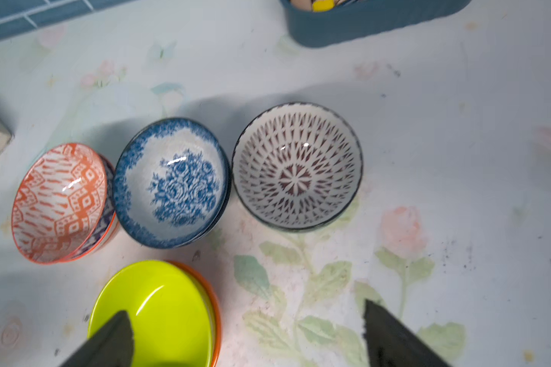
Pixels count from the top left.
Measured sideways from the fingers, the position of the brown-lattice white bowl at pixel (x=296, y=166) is 0.06 m right.
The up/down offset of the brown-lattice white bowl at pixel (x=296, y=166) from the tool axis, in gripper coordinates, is 0.03 m down.
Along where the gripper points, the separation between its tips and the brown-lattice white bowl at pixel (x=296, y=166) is 0.19 m.
